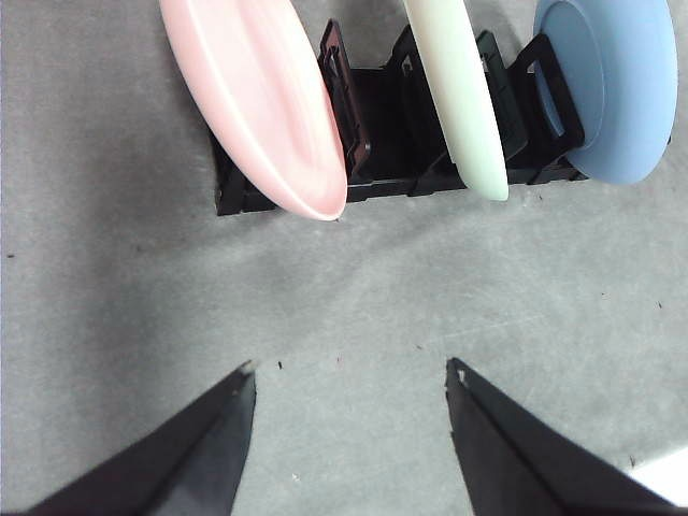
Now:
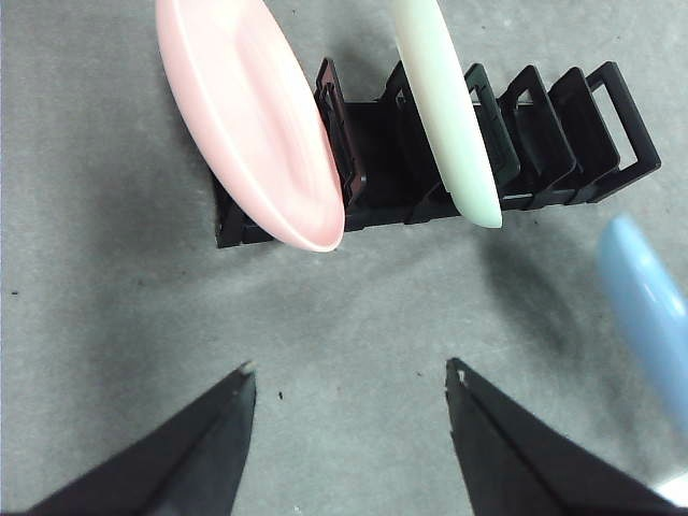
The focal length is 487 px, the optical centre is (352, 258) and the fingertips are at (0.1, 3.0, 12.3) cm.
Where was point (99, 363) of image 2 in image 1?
[97, 329]
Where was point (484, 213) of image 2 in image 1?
[490, 184]
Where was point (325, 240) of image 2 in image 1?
[327, 208]
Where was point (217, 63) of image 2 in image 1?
[218, 21]
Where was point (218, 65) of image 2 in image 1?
[219, 22]
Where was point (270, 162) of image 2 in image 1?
[272, 127]
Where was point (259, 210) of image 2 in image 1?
[261, 174]
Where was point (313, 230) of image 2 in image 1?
[315, 198]
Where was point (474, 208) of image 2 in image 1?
[480, 179]
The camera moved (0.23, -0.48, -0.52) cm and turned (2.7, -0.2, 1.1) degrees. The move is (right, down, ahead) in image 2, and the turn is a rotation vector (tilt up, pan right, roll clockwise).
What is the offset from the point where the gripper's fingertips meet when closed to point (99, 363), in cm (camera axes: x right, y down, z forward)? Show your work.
In image 1: (97, 329)
Lens distortion: small
With the camera's turn undone = (97, 329) rotated by (-2.7, 0.2, -1.1) degrees = (99, 357)
Shift in y = 357 - 363 = -6 px, too small to triangulate
Estimated depth ≈ 31.1 cm
Right of the camera ≈ -16.0 cm
Down from the camera ≈ 6.7 cm
From the fingertips = (right, down, depth) - fingertips = (-16.0, 6.7, 31.1) - (0.1, 3.0, 12.3) = (-16.1, 3.7, 18.8) cm
Between the fingers? no
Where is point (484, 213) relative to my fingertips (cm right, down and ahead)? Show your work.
In image 1: (490, 184)
Lens distortion: small
With the camera's turn undone = (490, 184) rotated by (-2.7, 0.2, -1.1) degrees = (490, 205)
Shift in y = 205 - 213 = -8 px, too small to triangulate
Estimated depth ≈ 33.4 cm
Right of the camera = (x - centre x) × depth / focal length = (484 - 352) × 33.4 / 487 = 9.1 cm
Down from the camera = (y - centre y) × depth / focal length = (213 - 258) × 33.4 / 487 = -3.1 cm
From the fingertips = (right, down, depth) - fingertips = (9.1, -3.1, 33.4) - (0.1, 3.0, 12.3) = (9.0, -6.1, 21.1) cm
Between the fingers? no
